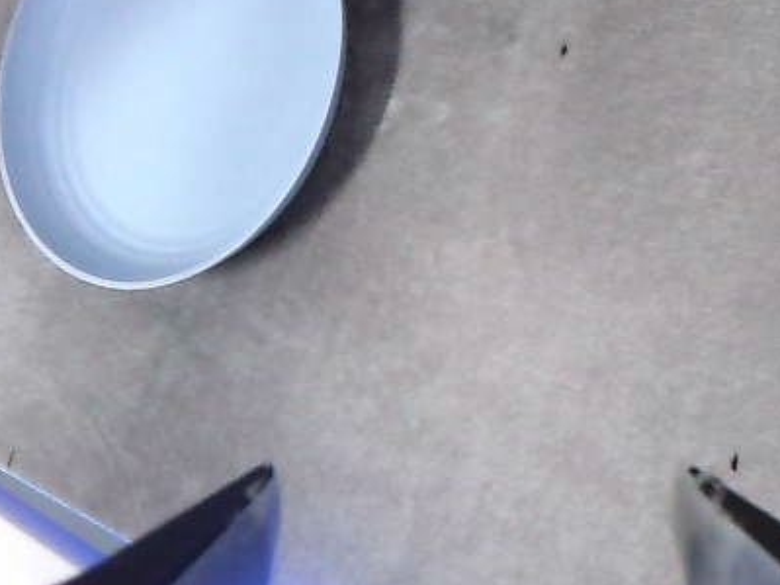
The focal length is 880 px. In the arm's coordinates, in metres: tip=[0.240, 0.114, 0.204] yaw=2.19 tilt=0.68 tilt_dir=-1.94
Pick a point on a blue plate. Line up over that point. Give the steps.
Blue plate: pixel (174, 69)
Where the gripper would land: (723, 504)
Error right in the image ≈ -0.243 m
Error up in the image ≈ 0.194 m
Image right, in the arm's axes = (cos(yaw), sin(yaw)) = (cos(2.19), sin(2.19)) = (-0.580, 0.814)
Image up, in the arm's axes = (-sin(yaw), cos(yaw)) = (-0.814, -0.580)
Move = error right · image right + error up · image up = -0.243 · (-0.580, 0.814) + 0.194 · (-0.814, -0.580) = (-0.017, -0.310) m
Goal = tip + move = (0.240, 0.114) + (-0.017, -0.310) = (0.223, -0.196) m
Distance to move = √((-0.017)² + (-0.310)²) = 0.310 m
Already lined up (within 0.02 m)? 0.310 ≥ 0.02, so no
